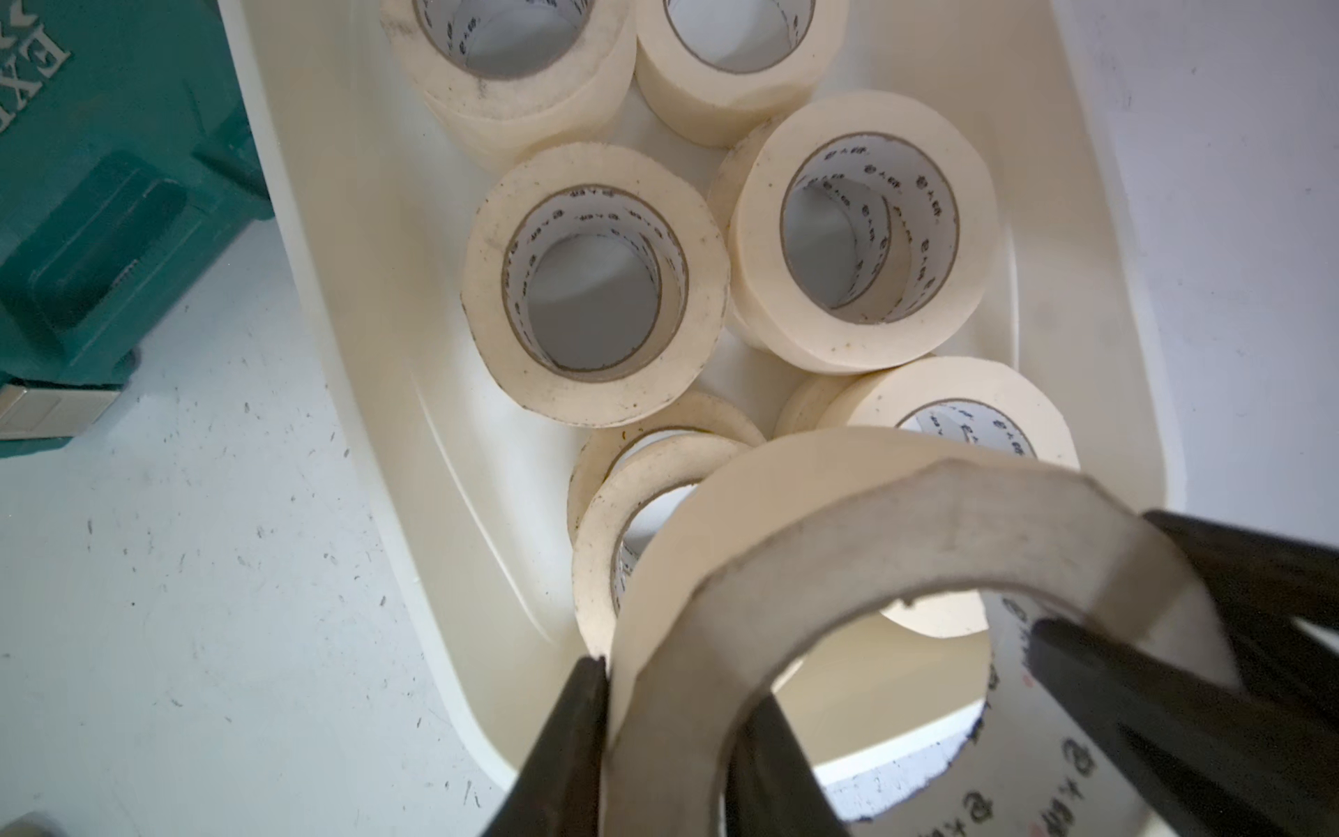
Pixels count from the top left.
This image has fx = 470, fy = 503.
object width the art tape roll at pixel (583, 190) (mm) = 113
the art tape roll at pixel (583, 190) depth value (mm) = 202
